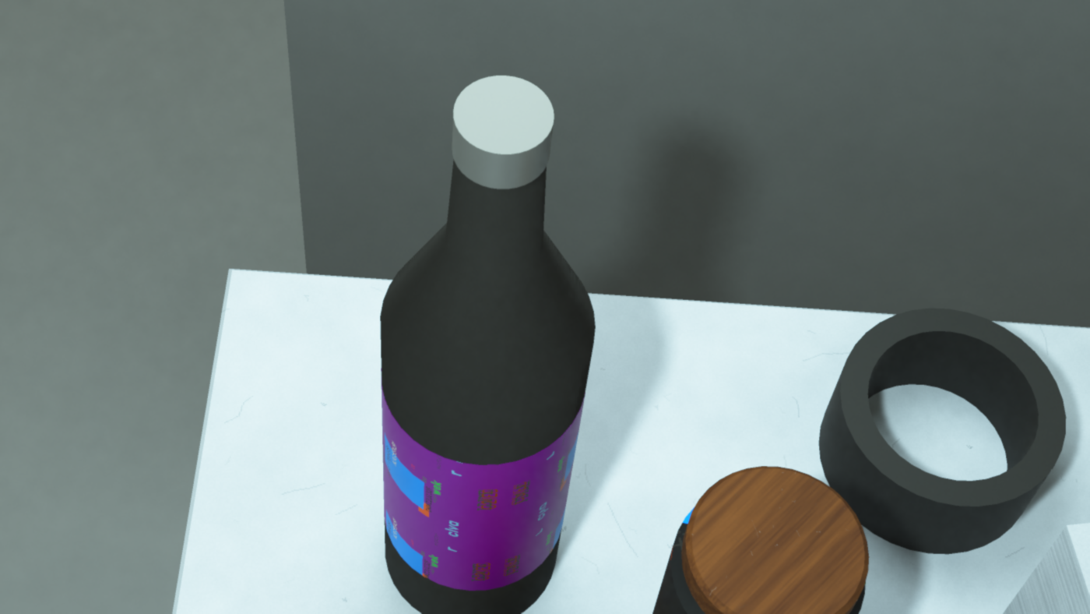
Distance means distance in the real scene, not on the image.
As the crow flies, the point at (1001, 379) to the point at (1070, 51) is 35.8 cm.
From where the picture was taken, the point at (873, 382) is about 81.1 cm away.
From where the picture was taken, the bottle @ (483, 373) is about 58.6 cm away.
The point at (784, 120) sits 114.6 cm from the camera.
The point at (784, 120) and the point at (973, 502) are 45.0 cm apart.
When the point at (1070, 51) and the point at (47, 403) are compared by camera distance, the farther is the point at (47, 403).
